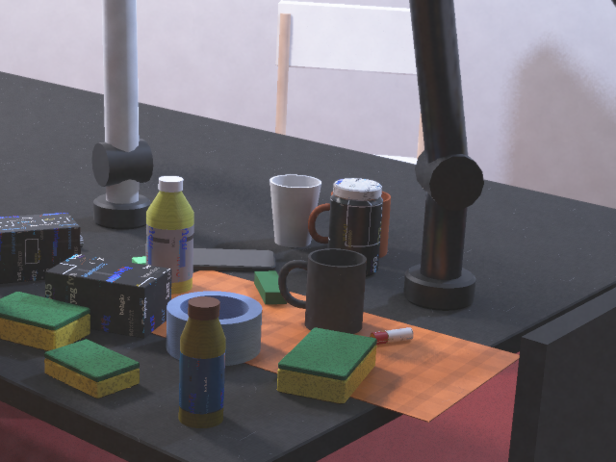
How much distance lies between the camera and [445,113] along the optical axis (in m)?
1.457

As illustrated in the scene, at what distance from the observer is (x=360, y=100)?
4416mm

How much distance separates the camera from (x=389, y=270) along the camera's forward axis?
1.654 meters

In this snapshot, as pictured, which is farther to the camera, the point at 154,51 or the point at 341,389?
the point at 154,51

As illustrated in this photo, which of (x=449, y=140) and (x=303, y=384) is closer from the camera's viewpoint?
(x=303, y=384)

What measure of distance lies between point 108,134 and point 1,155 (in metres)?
0.482

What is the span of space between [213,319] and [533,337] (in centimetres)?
39.2

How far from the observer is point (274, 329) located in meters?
1.424

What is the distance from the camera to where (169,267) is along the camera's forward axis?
1511mm

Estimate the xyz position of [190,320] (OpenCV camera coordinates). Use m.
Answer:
(-0.111, 0.084, 1.155)

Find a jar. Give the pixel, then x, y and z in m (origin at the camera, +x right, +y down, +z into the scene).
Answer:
[357,218], at (0.064, -0.016, 1.589)

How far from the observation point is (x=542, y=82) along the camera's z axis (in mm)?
4322

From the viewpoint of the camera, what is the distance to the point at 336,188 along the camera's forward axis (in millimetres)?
1598

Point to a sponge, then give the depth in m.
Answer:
[91, 369], 1.232 m

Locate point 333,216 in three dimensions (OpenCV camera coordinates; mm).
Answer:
(33, -20, 1606)

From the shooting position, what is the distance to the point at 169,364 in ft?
4.315

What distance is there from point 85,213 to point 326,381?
732mm

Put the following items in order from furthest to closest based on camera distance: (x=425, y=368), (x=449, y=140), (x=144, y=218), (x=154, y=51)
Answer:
(x=154, y=51) > (x=144, y=218) > (x=449, y=140) > (x=425, y=368)

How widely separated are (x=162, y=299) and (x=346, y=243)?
0.295m
